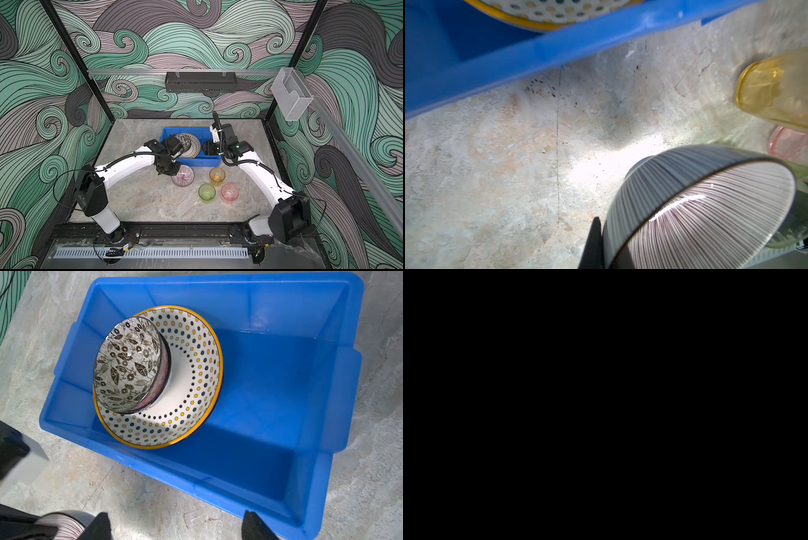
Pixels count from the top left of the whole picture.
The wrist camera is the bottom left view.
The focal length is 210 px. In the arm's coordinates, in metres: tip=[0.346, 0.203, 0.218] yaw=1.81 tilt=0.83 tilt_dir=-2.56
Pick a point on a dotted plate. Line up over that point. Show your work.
Dotted plate: at (190, 403)
Going straight down, the gripper lands at: (213, 498)
Gap right in the picture ≈ -0.036 m
Gap up in the picture ≈ 0.112 m
Picture right, in the arm's axes = (cos(yaw), sin(yaw)) = (cos(1.81), sin(1.81)) = (-0.237, 0.972)
Picture up, in the arm's axes = (-sin(yaw), cos(yaw)) = (-0.972, -0.237)
Move = gap right × picture right + gap up × picture up = -0.036 × (-0.237, 0.972) + 0.112 × (-0.972, -0.237) = (-0.100, -0.062) m
Target = tip + move = (0.346, 0.203) + (-0.100, -0.062) = (0.246, 0.141) m
Distance to move = √((-0.100)² + (-0.062)²) = 0.118 m
Already lined up (within 0.02 m)? 0.118 ≥ 0.02, so no
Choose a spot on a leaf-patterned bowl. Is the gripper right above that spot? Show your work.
Leaf-patterned bowl: at (127, 366)
Going straight down, the gripper lands at: (213, 498)
Gap right in the picture ≈ -0.124 m
Gap up in the picture ≈ 0.169 m
Picture right, in the arm's axes = (cos(yaw), sin(yaw)) = (cos(1.81), sin(1.81)) = (-0.237, 0.972)
Picture up, in the arm's axes = (-sin(yaw), cos(yaw)) = (-0.972, -0.237)
Move = gap right × picture right + gap up × picture up = -0.124 × (-0.237, 0.972) + 0.169 × (-0.972, -0.237) = (-0.135, -0.161) m
Target = tip + move = (0.346, 0.203) + (-0.135, -0.161) = (0.211, 0.042) m
Distance to move = √((-0.135)² + (-0.161)²) = 0.210 m
Lined up (within 0.02 m)? 0.210 ≥ 0.02, so no
